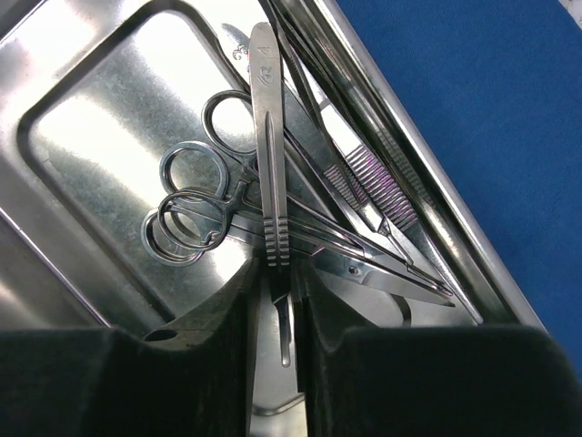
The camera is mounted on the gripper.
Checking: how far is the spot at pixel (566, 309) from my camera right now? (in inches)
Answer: I'd estimate 6.0 in.
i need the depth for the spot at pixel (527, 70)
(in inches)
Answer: It's 5.2 in away.
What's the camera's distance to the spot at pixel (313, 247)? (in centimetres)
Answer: Maybe 15.1 cm.
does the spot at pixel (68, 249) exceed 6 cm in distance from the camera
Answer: Yes
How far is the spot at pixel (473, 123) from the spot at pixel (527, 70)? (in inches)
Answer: It comes to 1.0 in.
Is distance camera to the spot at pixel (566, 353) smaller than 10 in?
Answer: Yes
